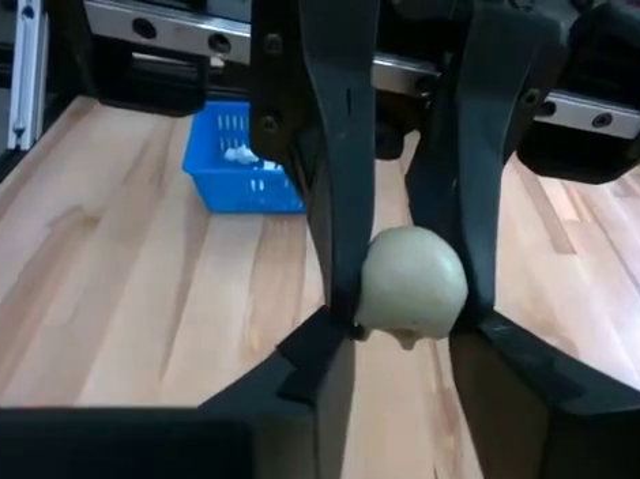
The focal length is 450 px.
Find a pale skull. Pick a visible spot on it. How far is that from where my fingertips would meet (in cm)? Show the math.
Where the fingertips would meet: at (411, 318), depth ≈ 10.9 cm
Pale skull: at (411, 283), depth ≈ 8.4 cm
Forward = object depth - fingertip depth = 8.4 - 10.9 = -2.5 cm
Right of the fingertips ≈ -0.2 cm
Down from the fingertips ≈ -1.1 cm
Straight-line distance = sqrt(forward^2 + right^2 + down^2) = sqrt((-2.5)^2 + (-0.2)^2 + (-1.1)^2) = 2.7 cm
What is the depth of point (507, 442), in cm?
7.4
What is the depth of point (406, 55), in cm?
12.5
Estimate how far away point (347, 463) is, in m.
0.269
